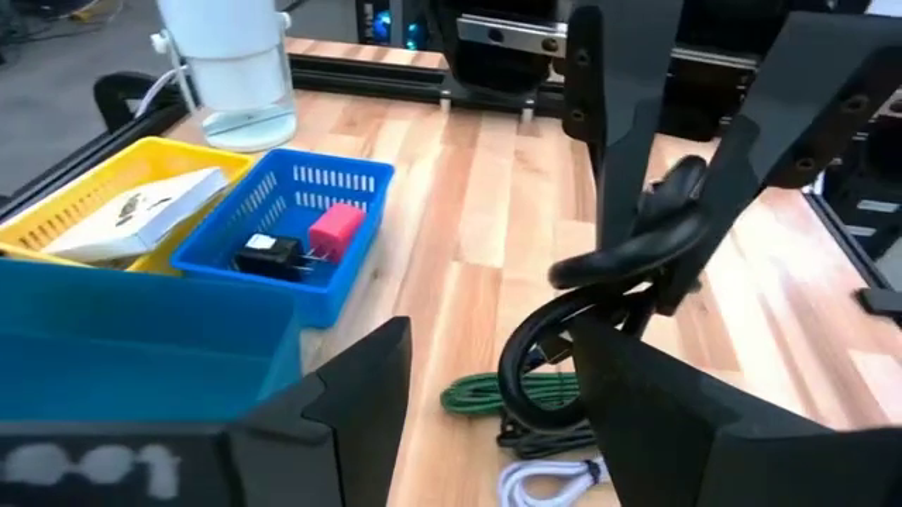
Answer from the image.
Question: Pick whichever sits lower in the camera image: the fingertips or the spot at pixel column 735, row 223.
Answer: In the camera image, the fingertips appear lower than the spot at pixel column 735, row 223.

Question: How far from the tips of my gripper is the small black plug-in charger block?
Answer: The straight-line distance between the gripper tips and the small black plug-in charger block is 265 mm.

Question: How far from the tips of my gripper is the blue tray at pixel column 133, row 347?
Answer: The straight-line distance between the gripper tips and the blue tray at pixel column 133, row 347 is 305 mm.

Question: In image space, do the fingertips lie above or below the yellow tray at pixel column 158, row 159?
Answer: The fingertips appear below the yellow tray at pixel column 158, row 159 in the image.

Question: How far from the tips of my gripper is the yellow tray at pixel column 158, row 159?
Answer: The straight-line distance between the gripper tips and the yellow tray at pixel column 158, row 159 is 417 mm.

